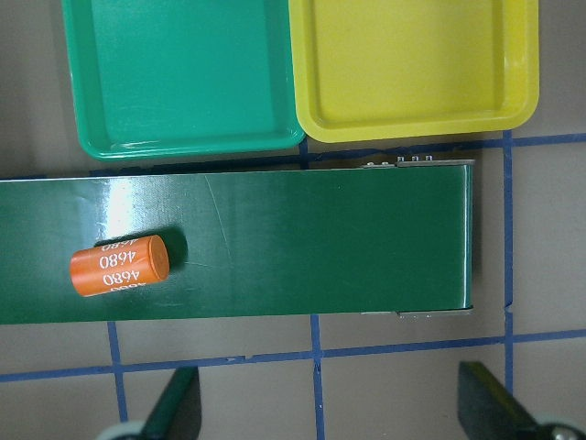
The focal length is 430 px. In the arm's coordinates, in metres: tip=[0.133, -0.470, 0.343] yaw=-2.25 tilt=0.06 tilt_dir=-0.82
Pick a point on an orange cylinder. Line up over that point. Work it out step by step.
Orange cylinder: at (124, 265)
Going straight down, the gripper lands at: (305, 261)
Gap right in the image ≈ -0.175 m
Gap up in the image ≈ 0.004 m
Image right, in the arm's axes = (cos(yaw), sin(yaw)) = (cos(-2.25), sin(-2.25)) = (-0.628, -0.778)
Image up, in the arm's axes = (-sin(yaw), cos(yaw)) = (0.778, -0.628)
Move = gap right × image right + gap up × image up = -0.175 × (-0.628, -0.778) + 0.004 × (0.778, -0.628) = (0.113, 0.134) m
Target = tip + move = (0.133, -0.470) + (0.113, 0.134) = (0.246, -0.336) m
Length of the move = √(0.113² + 0.134²) = 0.175 m
Lined up before moving (within 0.02 m)? 0.175 ≥ 0.02, so no
